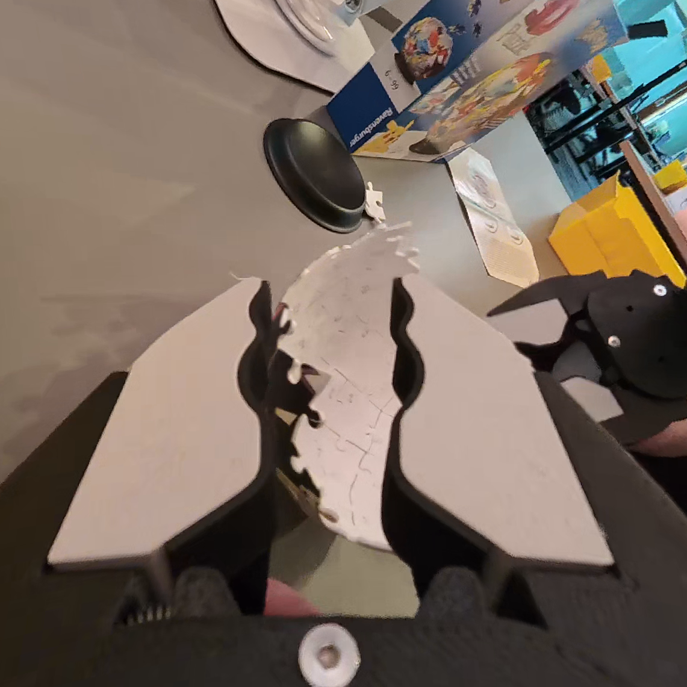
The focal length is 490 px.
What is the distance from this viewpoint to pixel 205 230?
24.1 cm

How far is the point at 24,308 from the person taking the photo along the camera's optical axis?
167mm

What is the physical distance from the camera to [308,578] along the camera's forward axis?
0.21 m

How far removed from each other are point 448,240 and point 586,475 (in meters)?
0.40

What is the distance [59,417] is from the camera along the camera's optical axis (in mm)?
163

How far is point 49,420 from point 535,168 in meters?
0.88

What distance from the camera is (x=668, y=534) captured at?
0.220 ft

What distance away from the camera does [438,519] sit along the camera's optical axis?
0.07 meters

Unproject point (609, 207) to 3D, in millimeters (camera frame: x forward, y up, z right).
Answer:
(643, 184, 350)

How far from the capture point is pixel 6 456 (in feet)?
0.49

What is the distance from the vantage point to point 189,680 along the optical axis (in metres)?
0.05

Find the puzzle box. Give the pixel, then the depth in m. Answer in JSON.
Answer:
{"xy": [492, 43], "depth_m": 0.314}

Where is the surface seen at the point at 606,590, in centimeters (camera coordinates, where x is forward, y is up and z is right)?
(6.1, -2.9, 3.2)
